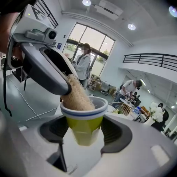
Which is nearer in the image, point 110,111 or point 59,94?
point 59,94

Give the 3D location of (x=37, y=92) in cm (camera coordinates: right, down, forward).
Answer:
(-170.4, 14.7, 129.7)

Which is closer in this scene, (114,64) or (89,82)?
(89,82)

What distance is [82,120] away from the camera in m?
0.052

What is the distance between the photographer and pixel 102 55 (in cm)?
371.2

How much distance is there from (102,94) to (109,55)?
3148 mm

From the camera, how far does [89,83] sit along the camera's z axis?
3.121m

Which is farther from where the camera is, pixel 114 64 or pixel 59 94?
pixel 114 64

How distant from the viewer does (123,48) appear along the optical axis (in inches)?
132.88

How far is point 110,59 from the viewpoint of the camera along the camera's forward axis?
3690mm

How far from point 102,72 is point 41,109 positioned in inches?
165.50

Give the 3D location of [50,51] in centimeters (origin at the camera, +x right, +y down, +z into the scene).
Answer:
(-8.1, -8.1, 8.2)

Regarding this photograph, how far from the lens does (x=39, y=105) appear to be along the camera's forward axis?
1014 millimetres

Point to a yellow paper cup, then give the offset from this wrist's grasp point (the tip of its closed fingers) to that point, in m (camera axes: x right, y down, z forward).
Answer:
[84, 122], offset (0.009, -0.014, -0.053)

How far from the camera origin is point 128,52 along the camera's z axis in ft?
11.089

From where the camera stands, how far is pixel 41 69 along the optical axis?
4.1 centimetres

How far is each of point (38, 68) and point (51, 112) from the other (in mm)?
1506

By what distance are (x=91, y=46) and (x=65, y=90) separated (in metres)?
4.668
